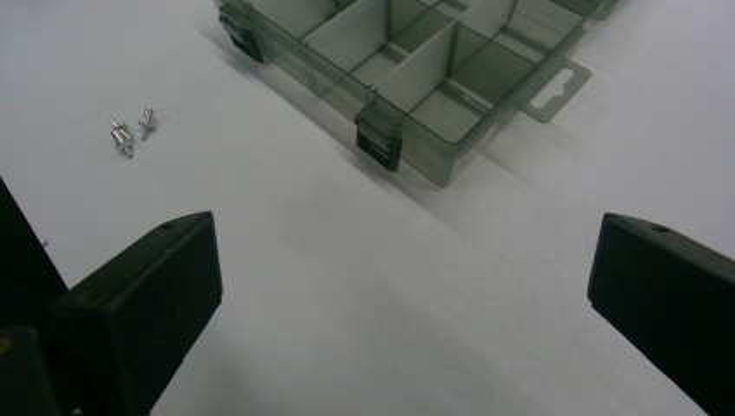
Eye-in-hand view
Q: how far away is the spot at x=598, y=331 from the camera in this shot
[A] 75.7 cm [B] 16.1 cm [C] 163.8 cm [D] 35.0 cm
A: B
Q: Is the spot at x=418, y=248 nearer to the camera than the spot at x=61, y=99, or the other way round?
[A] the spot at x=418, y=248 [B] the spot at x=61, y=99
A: A
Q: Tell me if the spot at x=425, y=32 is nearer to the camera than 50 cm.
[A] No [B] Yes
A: B
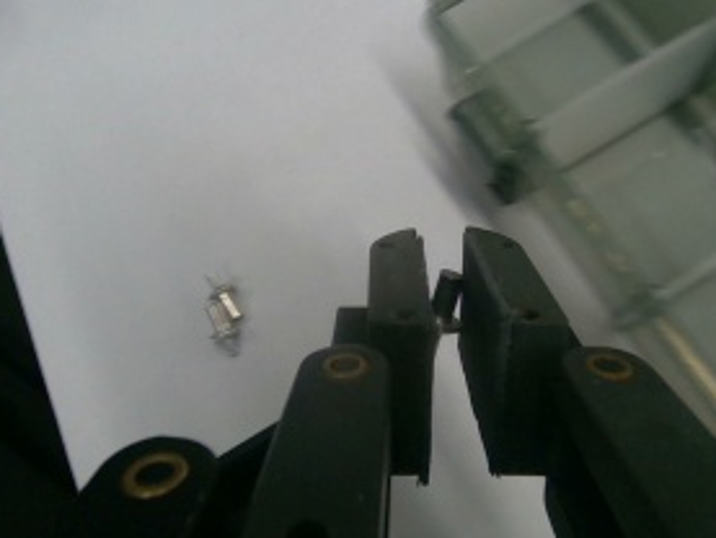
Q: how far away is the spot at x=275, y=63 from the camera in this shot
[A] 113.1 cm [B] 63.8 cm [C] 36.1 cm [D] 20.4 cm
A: D
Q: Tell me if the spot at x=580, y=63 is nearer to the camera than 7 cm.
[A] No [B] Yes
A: A
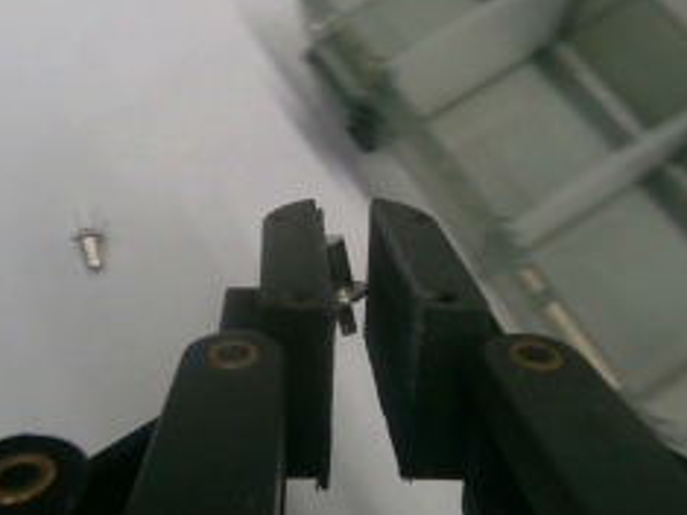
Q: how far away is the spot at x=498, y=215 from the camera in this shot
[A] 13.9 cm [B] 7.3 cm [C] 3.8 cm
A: A
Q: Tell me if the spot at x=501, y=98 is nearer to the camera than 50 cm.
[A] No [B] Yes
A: B
